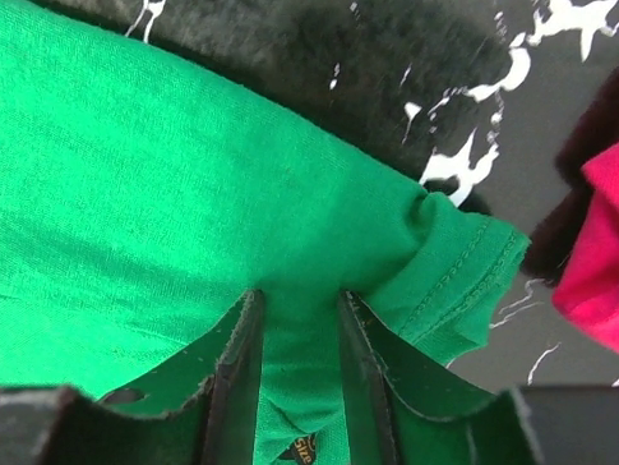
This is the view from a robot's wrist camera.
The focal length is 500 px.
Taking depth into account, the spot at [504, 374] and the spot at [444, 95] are 0.094 metres apart.
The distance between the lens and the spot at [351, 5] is 0.125 metres.
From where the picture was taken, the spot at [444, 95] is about 0.132 metres away.
